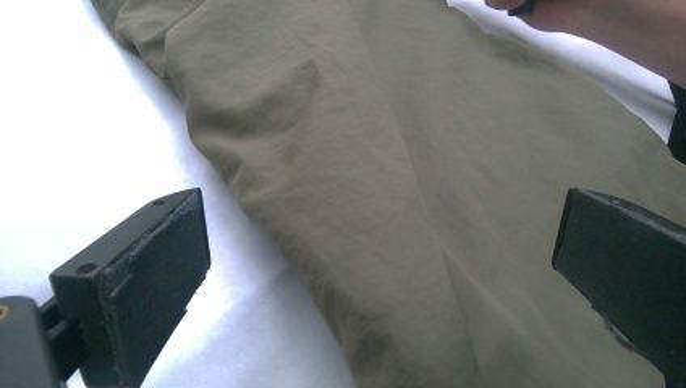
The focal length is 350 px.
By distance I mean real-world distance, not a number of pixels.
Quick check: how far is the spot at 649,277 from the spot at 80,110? 0.212 metres.
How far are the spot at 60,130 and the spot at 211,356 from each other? 0.121 metres.
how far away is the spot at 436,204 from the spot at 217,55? 0.136 metres.
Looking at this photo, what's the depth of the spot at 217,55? 0.177 metres.
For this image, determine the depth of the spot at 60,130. 0.152 metres.
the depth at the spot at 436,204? 0.187 metres.
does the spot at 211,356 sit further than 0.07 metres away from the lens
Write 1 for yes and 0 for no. 1
